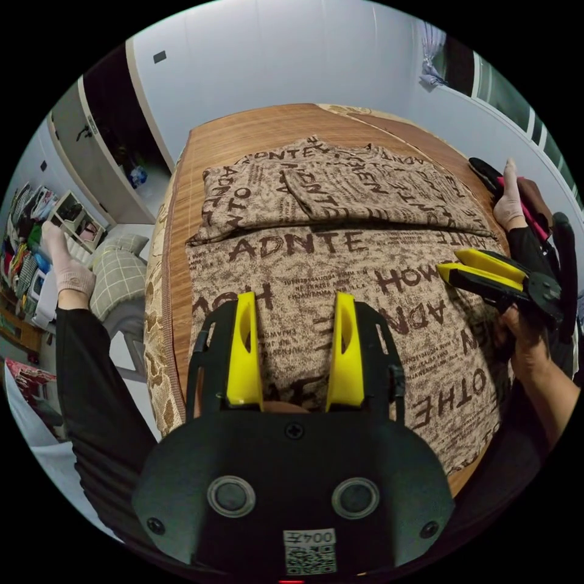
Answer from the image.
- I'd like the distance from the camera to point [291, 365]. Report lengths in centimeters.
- 18.7 centimeters
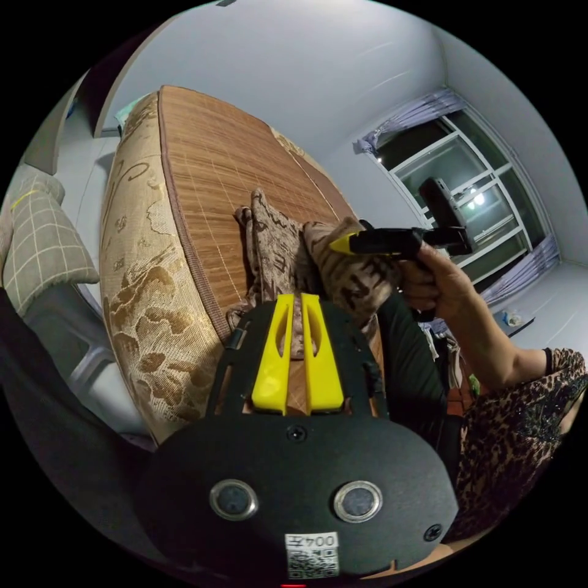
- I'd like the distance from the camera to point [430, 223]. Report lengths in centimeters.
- 210.4 centimeters
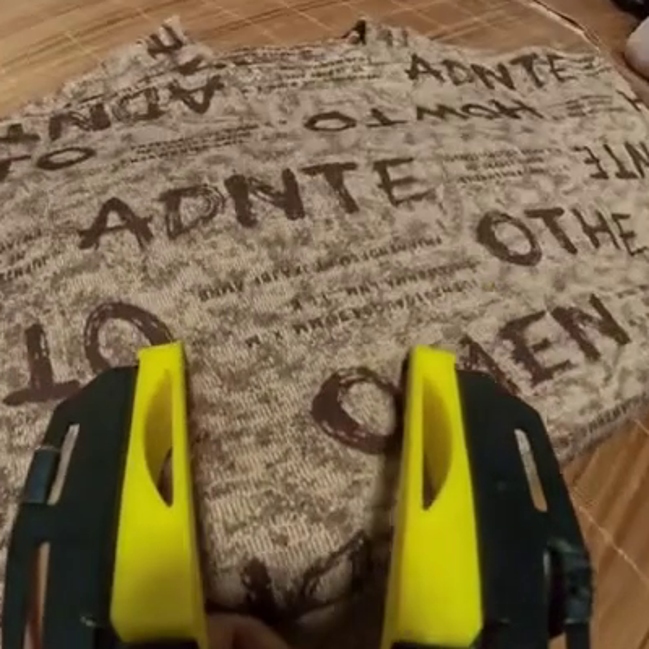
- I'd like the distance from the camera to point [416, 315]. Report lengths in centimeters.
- 22.8 centimeters
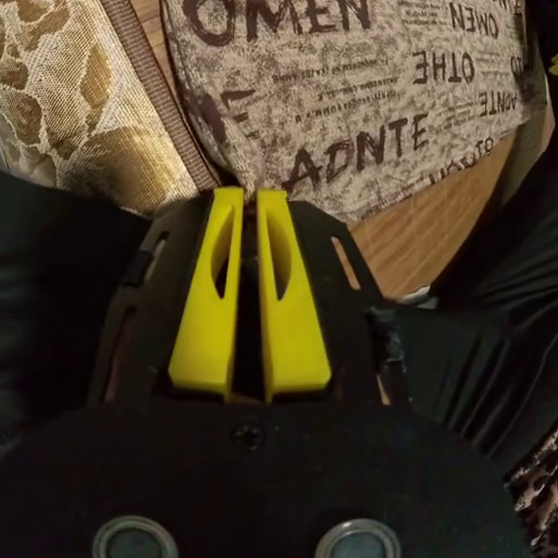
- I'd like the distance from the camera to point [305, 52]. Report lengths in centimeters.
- 20.3 centimeters
